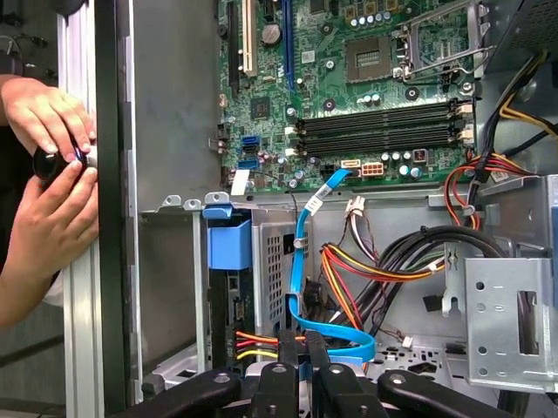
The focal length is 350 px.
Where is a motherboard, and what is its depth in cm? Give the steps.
Pixel: (324, 91)
Edges: (220, 96), (472, 96)
Apparent span = 472 − 220 = 252 px
Real span ≈ 24.8 cm
Distance from the camera = focal length × real span / apparent span = 350 × 24.8 / 252 = 34.4 cm
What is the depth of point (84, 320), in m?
0.480
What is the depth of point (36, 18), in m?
1.713
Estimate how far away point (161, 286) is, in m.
0.286
